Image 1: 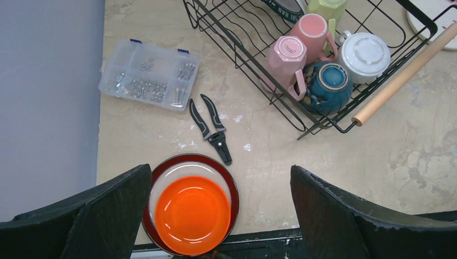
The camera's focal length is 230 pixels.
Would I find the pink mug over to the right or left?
right
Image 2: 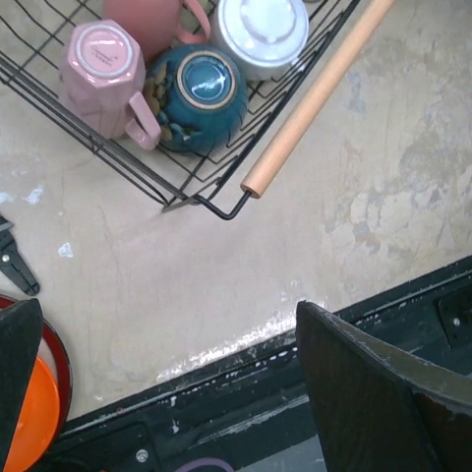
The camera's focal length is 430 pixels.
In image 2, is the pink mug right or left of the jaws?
left
